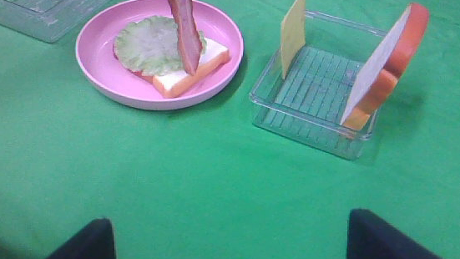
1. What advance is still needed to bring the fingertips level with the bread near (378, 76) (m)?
0.292 m.
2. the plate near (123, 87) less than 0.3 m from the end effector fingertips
No
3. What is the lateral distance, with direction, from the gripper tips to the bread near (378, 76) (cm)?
My estimate is 15.3 cm to the right.
